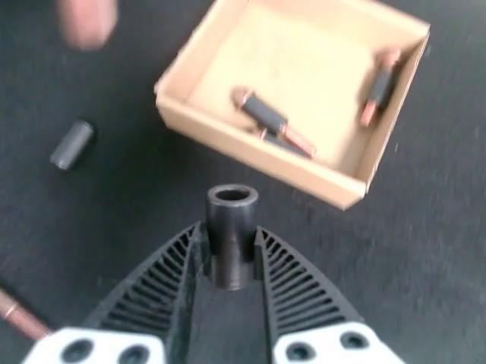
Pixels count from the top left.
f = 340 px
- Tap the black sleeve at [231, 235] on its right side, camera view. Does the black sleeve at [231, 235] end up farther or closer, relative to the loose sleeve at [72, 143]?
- closer
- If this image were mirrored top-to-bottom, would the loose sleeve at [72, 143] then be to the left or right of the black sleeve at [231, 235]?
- left
